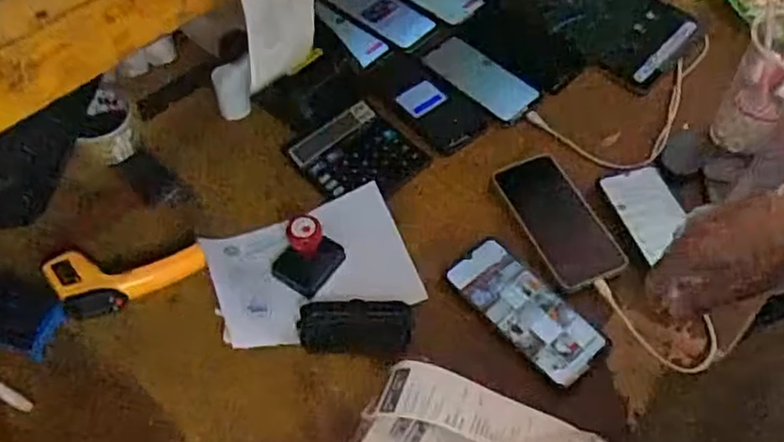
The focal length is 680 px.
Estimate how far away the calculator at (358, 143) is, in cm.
79.9
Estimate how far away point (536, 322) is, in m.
0.692
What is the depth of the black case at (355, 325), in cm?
67.6
